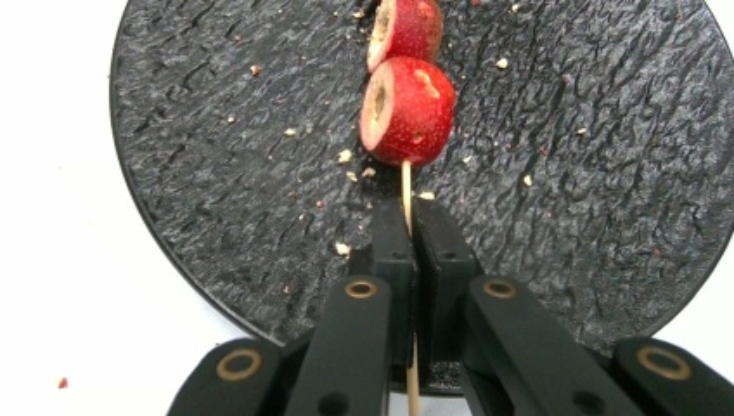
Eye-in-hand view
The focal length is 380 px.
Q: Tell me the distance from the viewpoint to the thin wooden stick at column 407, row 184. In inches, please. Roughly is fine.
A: 4 inches
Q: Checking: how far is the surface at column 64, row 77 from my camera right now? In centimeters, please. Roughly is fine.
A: 14 centimeters
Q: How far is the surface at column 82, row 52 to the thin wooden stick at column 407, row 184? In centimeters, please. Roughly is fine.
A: 14 centimeters
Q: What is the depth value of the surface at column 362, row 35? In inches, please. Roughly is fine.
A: 6 inches
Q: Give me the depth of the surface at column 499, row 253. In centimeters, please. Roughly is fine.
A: 12 centimeters
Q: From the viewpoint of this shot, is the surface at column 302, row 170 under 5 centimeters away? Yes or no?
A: no
